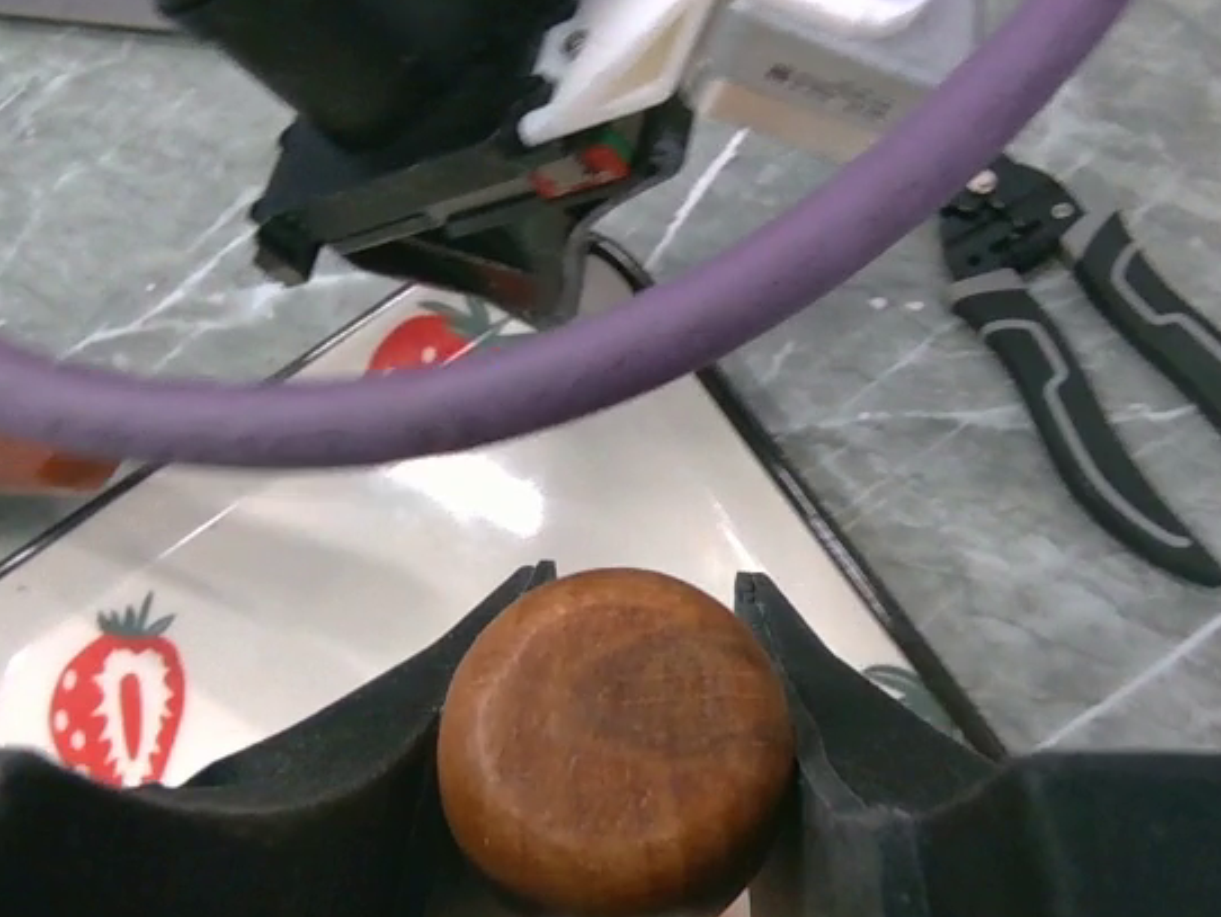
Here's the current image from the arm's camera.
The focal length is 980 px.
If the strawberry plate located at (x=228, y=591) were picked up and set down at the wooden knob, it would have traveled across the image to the right.
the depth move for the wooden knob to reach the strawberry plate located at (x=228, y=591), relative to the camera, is farther
